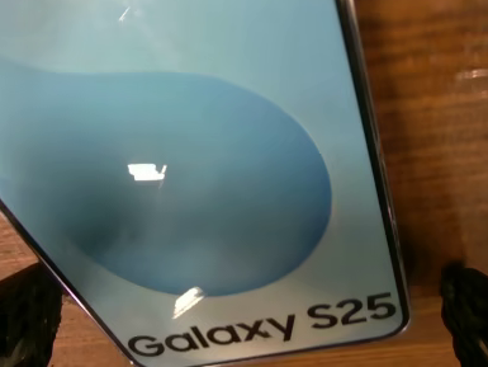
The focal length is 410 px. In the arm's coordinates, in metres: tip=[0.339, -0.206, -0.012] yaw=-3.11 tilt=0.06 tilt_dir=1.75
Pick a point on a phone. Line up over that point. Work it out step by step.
Phone: at (115, 48)
Where the gripper would land: (255, 285)
Gap right in the picture ≈ -0.020 m
Gap up in the picture ≈ 0.059 m
Picture right, in the arm's axes = (cos(yaw), sin(yaw)) = (cos(-3.11), sin(-3.11)) = (-1.000, -0.032)
Picture up, in the arm's axes = (-sin(yaw), cos(yaw)) = (0.032, -1.000)
Move = gap right * picture right + gap up * picture up = -0.020 * (-1.000, -0.032) + 0.059 * (0.032, -1.000) = (0.022, -0.058) m
Goal = tip + move = (0.339, -0.206) + (0.022, -0.058) = (0.361, -0.264) m
Length of the move = sqrt(0.022^2 + (-0.058)^2) = 0.062 m
Lined up before moving (within 0.02 m)? 0.062 >= 0.02, so no
